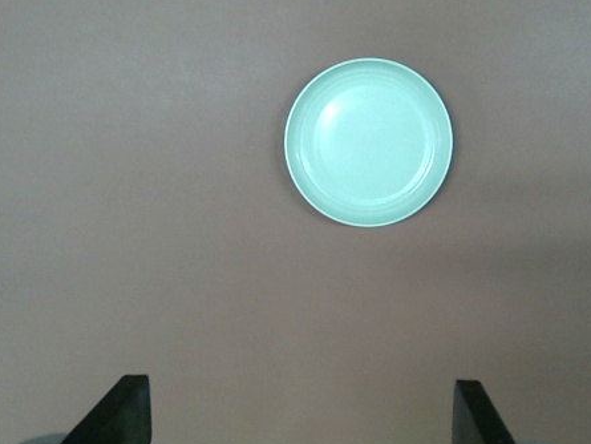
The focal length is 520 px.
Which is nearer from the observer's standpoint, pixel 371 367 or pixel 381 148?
pixel 381 148

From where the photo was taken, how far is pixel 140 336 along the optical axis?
28.14 inches

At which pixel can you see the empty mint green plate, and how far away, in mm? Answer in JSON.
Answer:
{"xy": [368, 142], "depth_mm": 624}

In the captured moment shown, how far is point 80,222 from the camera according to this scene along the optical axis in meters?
0.688

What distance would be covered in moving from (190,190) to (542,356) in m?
0.510

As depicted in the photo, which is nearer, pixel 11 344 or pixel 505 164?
pixel 505 164

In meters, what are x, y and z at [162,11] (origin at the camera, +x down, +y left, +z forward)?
(-0.252, 0.158, 0.622)

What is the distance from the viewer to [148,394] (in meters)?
0.158

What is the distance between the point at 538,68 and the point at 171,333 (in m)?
0.576

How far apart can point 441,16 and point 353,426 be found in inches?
21.50

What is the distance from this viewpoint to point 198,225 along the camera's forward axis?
26.51 inches

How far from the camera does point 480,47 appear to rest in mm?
592

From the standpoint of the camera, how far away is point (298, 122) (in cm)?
61.9

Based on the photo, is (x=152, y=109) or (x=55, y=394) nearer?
(x=152, y=109)

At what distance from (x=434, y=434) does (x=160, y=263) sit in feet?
1.440

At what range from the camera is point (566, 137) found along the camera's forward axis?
1.974 ft

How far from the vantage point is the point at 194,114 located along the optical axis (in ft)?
2.114

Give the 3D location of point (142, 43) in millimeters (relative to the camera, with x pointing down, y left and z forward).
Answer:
(-217, 184, 632)
